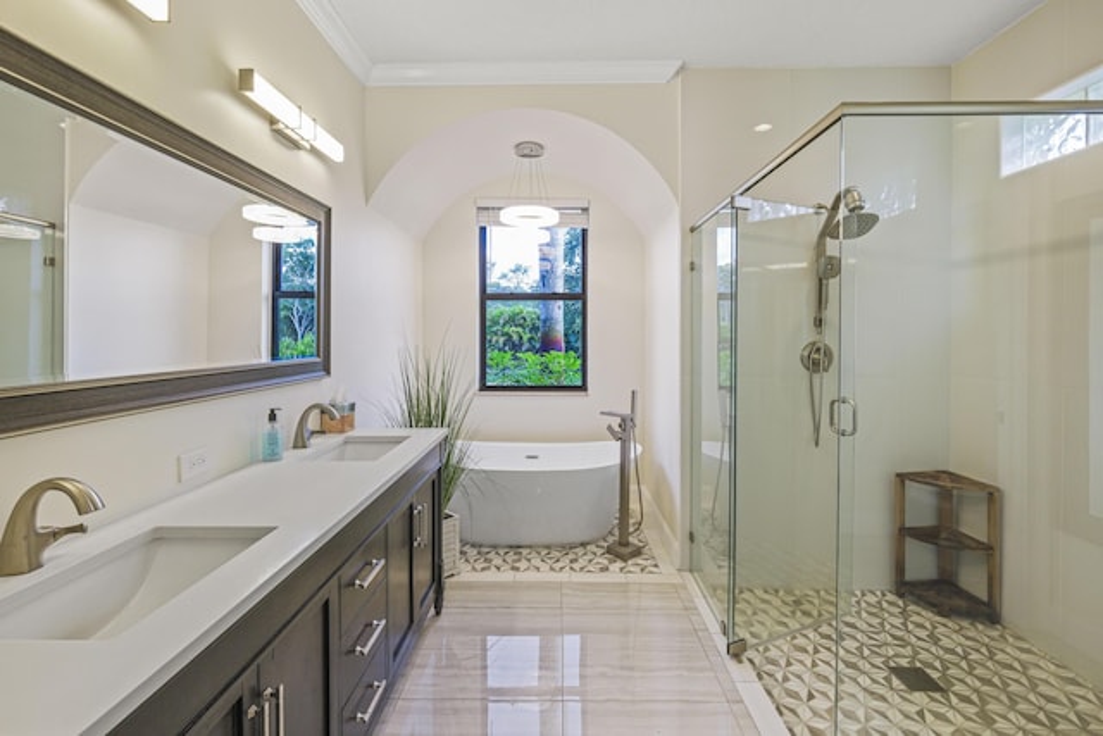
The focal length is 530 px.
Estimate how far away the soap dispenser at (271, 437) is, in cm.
192.0
